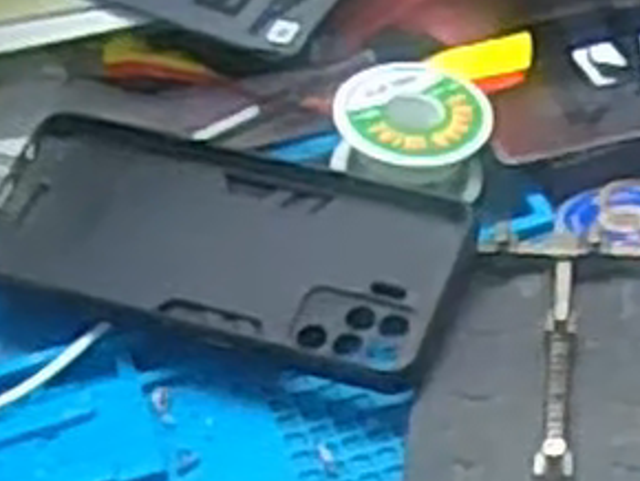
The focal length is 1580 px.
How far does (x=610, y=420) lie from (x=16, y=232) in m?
0.211

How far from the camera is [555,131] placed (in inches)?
22.38

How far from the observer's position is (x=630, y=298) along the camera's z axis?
1.668 feet

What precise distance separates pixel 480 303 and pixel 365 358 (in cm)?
4.2

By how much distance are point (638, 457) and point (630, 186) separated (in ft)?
0.420

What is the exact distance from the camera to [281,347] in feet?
1.656

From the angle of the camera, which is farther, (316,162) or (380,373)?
(316,162)

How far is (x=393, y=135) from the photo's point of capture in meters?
0.543

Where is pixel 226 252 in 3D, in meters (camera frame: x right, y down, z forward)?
(-0.031, 0.004, 0.530)

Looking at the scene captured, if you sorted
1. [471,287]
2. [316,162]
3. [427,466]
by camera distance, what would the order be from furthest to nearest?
[316,162] → [471,287] → [427,466]

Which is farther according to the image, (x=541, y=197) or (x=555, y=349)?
(x=541, y=197)

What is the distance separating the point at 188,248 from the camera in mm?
533

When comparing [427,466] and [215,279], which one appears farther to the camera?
[215,279]

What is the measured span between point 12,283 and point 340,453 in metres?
0.126

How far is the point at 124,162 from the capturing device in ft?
1.836

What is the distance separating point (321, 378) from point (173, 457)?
0.055m

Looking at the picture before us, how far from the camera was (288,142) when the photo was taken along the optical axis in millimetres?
570

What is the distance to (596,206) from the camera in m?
0.549

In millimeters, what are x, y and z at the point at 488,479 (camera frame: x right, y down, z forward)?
(50, 70, 461)

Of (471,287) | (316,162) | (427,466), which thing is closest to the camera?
(427,466)

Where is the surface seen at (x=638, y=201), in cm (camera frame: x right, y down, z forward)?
(11.1, -1.3, 54.9)

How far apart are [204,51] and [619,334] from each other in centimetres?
19.9

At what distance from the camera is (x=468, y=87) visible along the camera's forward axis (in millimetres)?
561
